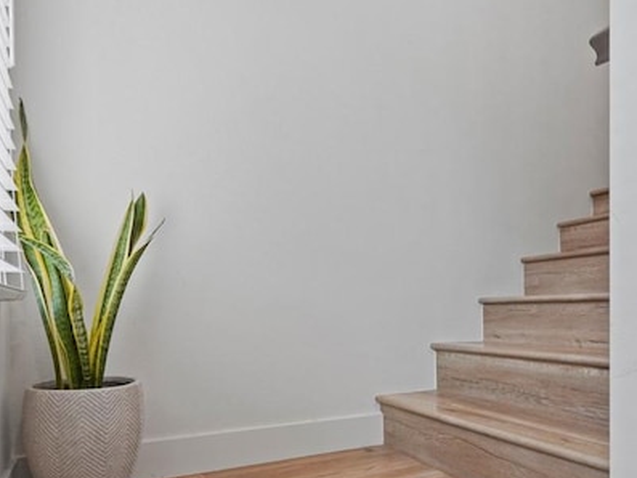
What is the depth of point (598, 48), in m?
2.528
